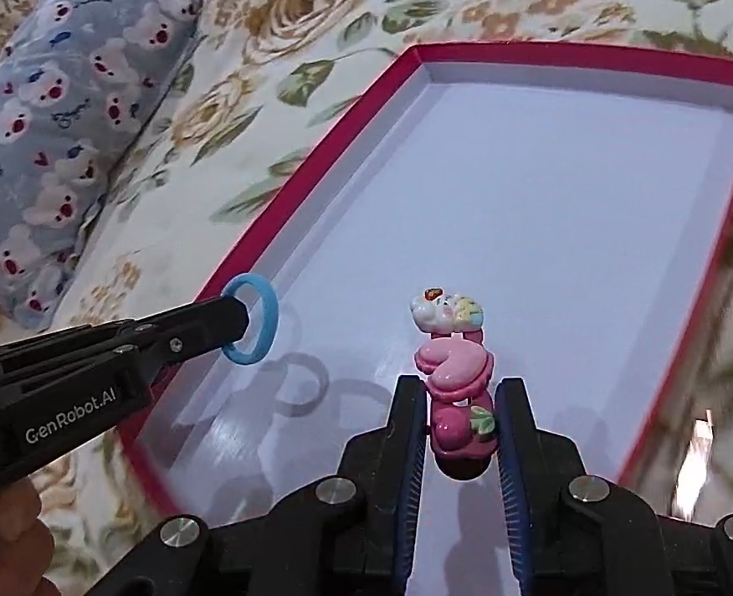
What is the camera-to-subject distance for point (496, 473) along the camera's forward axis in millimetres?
160

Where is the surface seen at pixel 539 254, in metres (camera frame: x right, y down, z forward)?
(0.069, -0.017, 0.199)

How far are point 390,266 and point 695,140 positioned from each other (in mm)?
151

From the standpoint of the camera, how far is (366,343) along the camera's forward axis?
0.733ft

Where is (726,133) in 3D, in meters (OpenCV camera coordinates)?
(0.153, -0.070, 0.173)

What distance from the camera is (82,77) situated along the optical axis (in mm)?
566

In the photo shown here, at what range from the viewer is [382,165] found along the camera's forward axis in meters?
0.288

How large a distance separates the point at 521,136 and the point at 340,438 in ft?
0.547

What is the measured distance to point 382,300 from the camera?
0.763 ft

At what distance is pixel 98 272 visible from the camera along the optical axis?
513 mm

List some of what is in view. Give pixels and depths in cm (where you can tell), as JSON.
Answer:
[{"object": "blue patterned pillow", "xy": [84, 110], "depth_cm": 57.4}, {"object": "pink hair clip", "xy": [455, 387], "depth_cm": 11.4}, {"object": "blue tie", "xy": [268, 319]}]

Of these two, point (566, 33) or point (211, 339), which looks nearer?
point (211, 339)

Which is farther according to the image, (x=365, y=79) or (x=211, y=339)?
(x=365, y=79)

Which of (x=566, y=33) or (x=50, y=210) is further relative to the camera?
(x=50, y=210)

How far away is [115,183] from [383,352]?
58.4 cm

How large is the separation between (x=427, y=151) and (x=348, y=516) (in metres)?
0.232

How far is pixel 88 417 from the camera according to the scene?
0.410 ft

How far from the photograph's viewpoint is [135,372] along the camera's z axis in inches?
5.61
